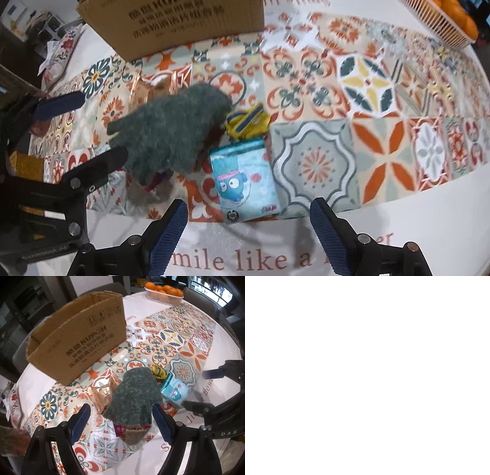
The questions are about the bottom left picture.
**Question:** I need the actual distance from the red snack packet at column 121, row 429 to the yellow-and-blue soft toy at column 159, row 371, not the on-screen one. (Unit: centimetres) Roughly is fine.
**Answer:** roughly 14cm

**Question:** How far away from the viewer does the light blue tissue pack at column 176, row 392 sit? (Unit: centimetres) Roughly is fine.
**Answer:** roughly 18cm

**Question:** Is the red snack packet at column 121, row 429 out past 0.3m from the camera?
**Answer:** no

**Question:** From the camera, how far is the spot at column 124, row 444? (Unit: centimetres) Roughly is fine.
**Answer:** roughly 17cm

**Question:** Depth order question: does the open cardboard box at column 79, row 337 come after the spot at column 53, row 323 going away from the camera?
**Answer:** no

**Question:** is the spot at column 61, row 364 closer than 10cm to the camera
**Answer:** no

